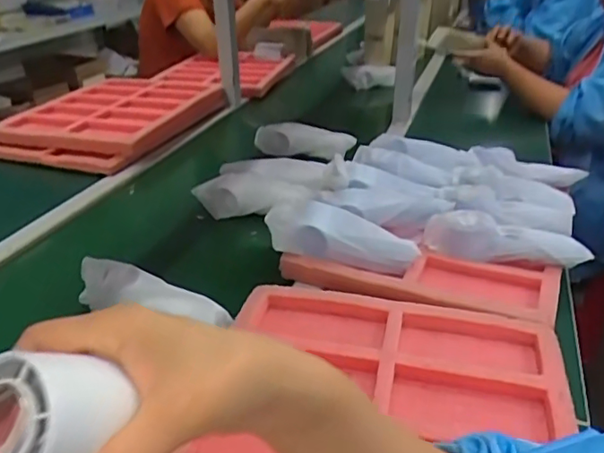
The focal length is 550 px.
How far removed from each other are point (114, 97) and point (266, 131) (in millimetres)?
484

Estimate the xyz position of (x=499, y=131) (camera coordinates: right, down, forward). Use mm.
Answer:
(500, -242, 1402)

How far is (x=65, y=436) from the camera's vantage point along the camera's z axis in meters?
0.209

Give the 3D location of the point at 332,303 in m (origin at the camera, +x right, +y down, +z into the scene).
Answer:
(0.036, 0.088, 0.636)

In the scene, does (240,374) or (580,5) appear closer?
(240,374)

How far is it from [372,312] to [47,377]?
450 mm

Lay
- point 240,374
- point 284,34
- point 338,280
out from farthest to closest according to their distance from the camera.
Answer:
point 284,34 → point 338,280 → point 240,374

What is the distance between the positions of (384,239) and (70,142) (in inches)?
28.11

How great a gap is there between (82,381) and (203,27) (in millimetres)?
1889

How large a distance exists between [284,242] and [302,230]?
0.028 m

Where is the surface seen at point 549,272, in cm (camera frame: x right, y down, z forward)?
(30.5, 5.7, 68.1)

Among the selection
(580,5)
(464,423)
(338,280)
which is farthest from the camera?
(580,5)

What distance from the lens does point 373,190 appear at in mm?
815

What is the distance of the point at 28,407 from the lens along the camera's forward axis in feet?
0.682

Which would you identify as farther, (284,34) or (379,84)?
(284,34)

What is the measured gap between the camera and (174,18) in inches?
76.72

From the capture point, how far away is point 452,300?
2.101 feet

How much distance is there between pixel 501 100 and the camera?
171.0 centimetres

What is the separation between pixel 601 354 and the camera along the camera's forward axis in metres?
1.211

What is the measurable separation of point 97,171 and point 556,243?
0.805 meters

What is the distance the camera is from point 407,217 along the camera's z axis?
0.770m

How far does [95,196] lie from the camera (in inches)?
38.72

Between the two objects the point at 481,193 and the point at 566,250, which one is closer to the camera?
the point at 566,250
